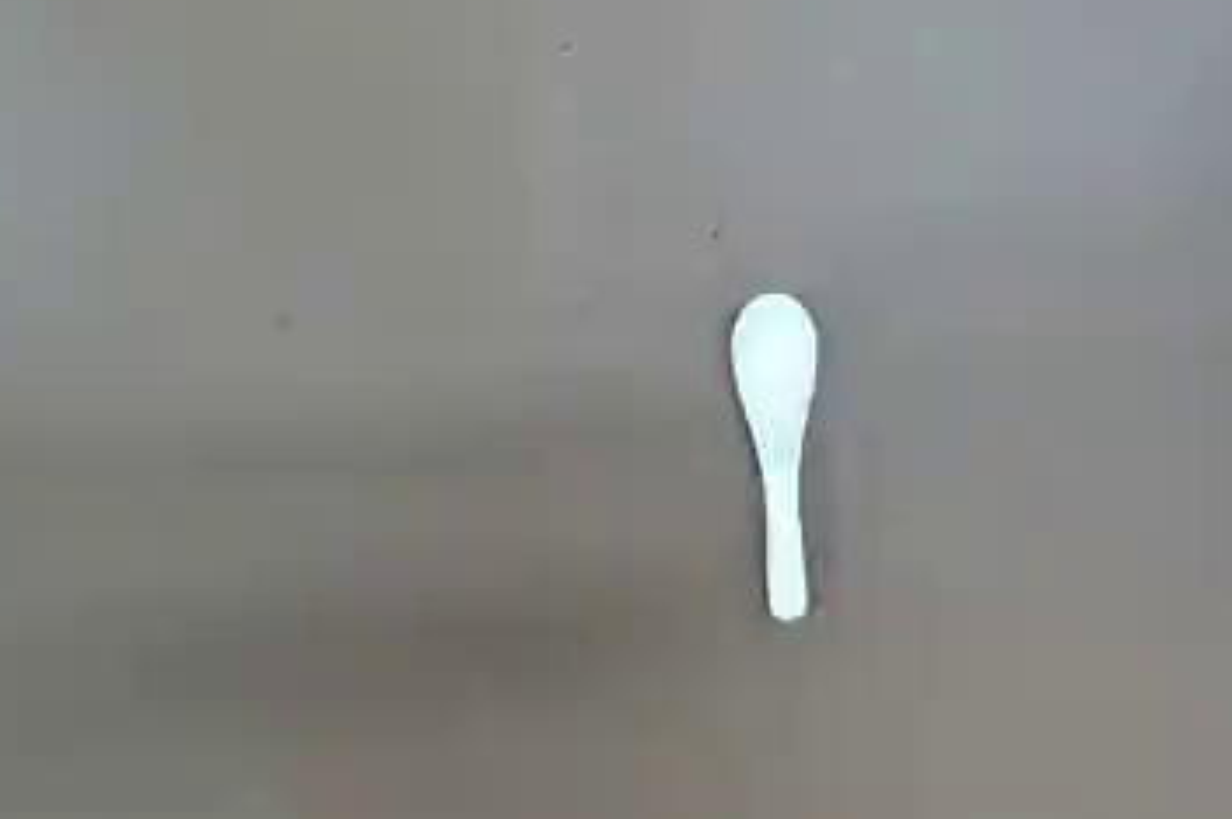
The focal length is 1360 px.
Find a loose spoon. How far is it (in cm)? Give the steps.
Position in the image: (778, 453)
Endpoints: (773, 295), (773, 617)
Span in the image = 617 - 295 = 322 px
Actual span ~ 14.5 cm
Distance from the camera = focal length * actual span / span in the image = 1360 * 14.5 / 322 = 61.2 cm
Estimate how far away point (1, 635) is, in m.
0.621
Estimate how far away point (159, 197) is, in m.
0.588
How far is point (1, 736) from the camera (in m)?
0.628
